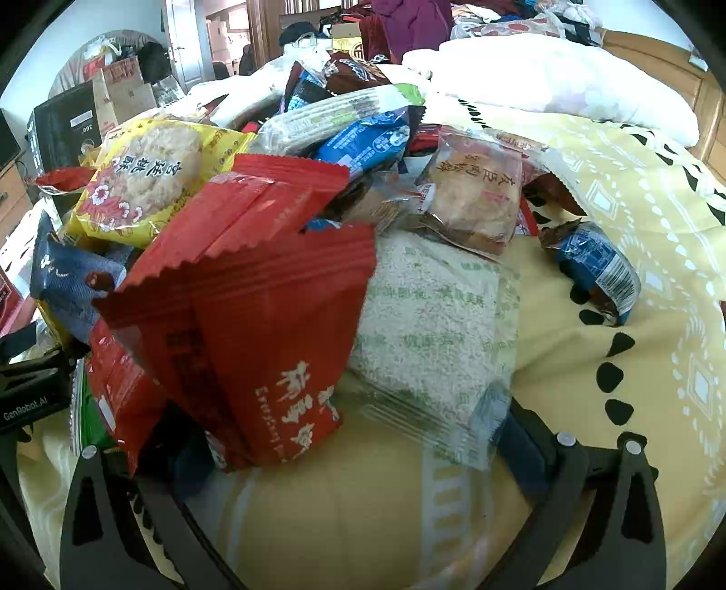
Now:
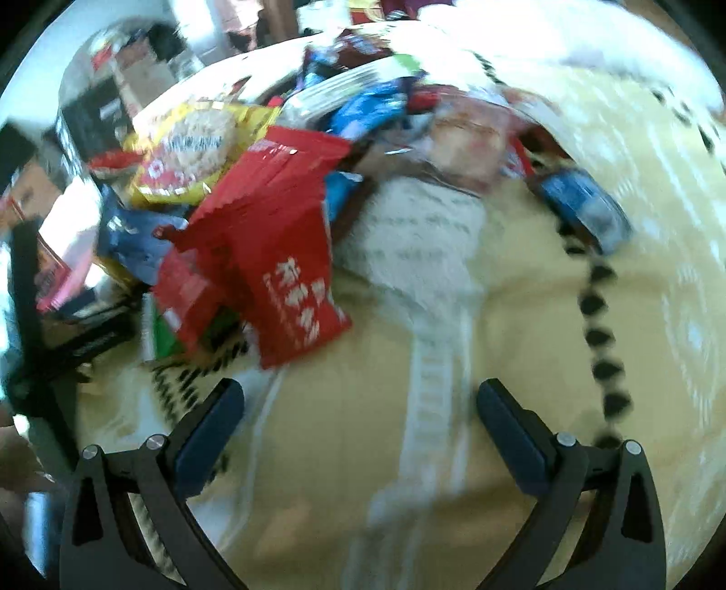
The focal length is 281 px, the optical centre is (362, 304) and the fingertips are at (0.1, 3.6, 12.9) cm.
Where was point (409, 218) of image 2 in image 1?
[413, 288]
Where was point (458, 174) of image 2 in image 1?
[468, 231]
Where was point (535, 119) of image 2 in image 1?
[548, 166]
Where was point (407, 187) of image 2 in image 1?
[408, 246]
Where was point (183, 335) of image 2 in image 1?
[117, 438]
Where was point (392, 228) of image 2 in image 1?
[393, 302]
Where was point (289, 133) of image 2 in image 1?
[265, 160]
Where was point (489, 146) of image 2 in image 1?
[503, 197]
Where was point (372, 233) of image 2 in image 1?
[368, 308]
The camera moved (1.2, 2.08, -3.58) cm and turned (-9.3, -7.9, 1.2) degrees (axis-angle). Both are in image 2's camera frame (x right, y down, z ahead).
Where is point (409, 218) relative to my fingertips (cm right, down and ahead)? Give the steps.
Match in image 1: (413, 288)
Lens distortion: small
Corrected for the turn = (413, 288) rotated by (9.3, 7.9, -1.2) degrees = (455, 238)
Shift in x = 455 - 409 = 46 px
Pixels from centre = 455 - 362 = 93 px
Depth = (focal length * move right - pixels from centre * move ahead) / shift = (281 * 1.2 - 93 * (-3.58)) / 46 = (337.2 - (-332.94)) / 46 = 670.14 / 46 = 14.6 cm
Right of the camera = (x - centre x) * depth / focal length = (409 - 362) * 14.6 / 281 = 2.4 cm
Down from the camera = (y - centre y) * depth / focal length = (218 - 304) * 14.6 / 281 = -4.5 cm
From the fingertips = (right, down, depth) - fingertips = (2.4, -4.5, 14.6) - (0.1, 3.6, 12.9) = (2.3, -8.1, 1.7) cm
Between the fingers? no
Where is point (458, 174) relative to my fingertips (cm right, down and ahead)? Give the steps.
Match in image 1: (468, 231)
Lens distortion: too large to triangulate
Depth by eye ~ 16.1 cm
Right of the camera ~ 6.3 cm
Down from the camera ~ -8.4 cm
From the fingertips = (right, down, depth) - fingertips = (6.3, -8.4, 16.1) - (0.1, 3.6, 12.9) = (6.2, -12.0, 3.2) cm
Between the fingers? no
